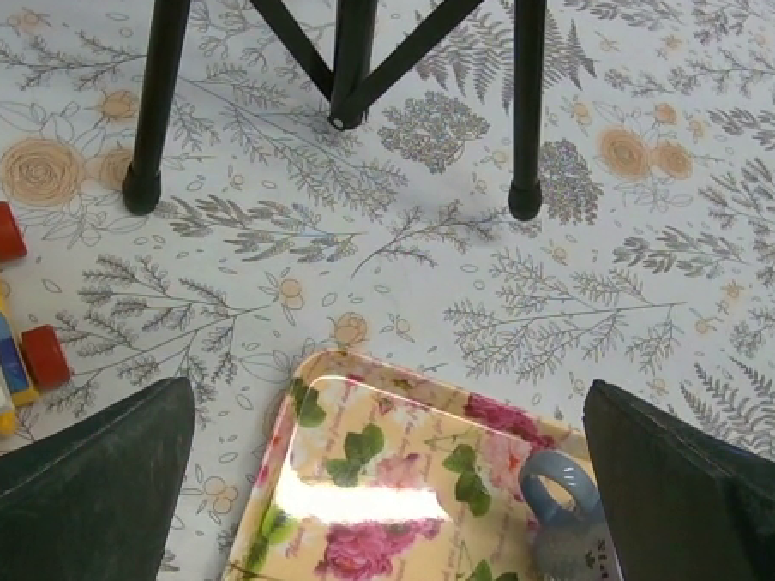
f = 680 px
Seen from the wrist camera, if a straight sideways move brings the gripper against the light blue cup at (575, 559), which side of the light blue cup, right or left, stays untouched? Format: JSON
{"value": "right"}
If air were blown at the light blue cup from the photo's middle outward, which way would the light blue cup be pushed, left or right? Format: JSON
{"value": "right"}
